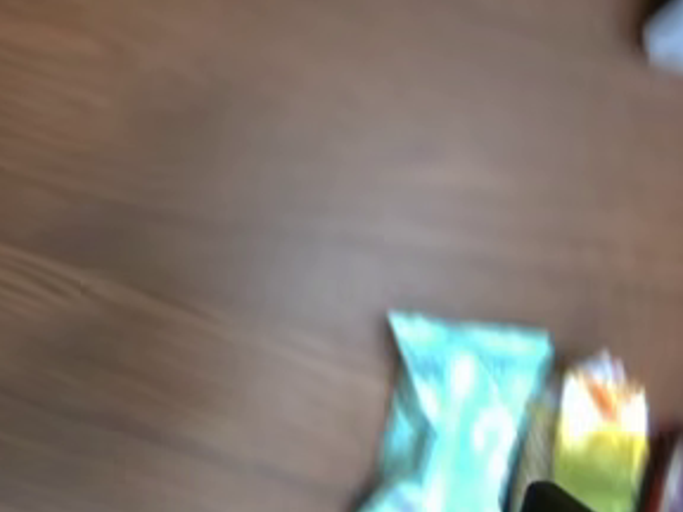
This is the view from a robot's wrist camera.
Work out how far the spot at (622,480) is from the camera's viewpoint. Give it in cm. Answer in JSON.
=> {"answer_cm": 40.4}
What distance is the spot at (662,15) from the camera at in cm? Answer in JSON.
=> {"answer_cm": 43.7}
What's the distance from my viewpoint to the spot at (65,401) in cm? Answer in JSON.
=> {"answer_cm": 40.5}
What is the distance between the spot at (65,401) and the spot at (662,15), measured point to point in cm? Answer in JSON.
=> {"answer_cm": 38.4}
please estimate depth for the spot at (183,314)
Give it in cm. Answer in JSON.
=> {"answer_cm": 41.7}
